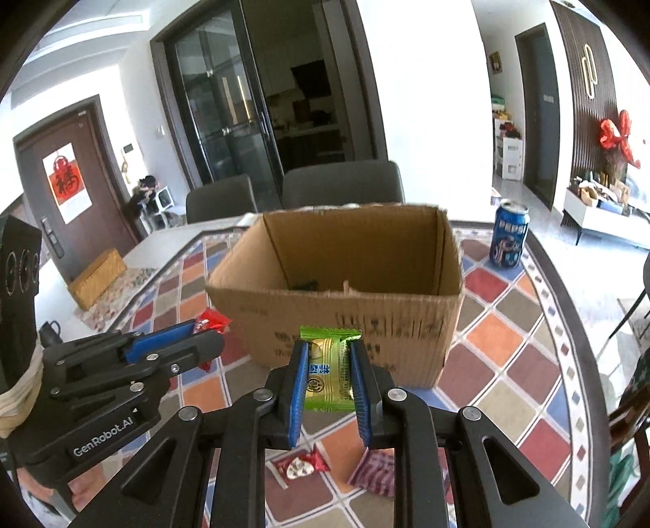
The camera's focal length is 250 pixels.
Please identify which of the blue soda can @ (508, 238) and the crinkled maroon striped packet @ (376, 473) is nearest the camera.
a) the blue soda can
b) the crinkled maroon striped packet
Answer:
b
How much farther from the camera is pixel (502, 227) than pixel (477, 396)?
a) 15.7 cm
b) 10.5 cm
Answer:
b
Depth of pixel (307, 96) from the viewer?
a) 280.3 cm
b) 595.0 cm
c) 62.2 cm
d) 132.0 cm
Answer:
a
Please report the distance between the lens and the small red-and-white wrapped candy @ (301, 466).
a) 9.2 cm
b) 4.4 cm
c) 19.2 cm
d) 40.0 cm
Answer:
c
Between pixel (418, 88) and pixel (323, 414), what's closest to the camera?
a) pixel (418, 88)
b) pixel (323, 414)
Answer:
b
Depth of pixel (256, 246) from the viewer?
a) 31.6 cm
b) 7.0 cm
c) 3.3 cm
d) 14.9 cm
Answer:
a
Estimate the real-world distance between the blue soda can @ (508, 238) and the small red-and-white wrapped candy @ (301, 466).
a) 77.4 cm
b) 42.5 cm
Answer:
b
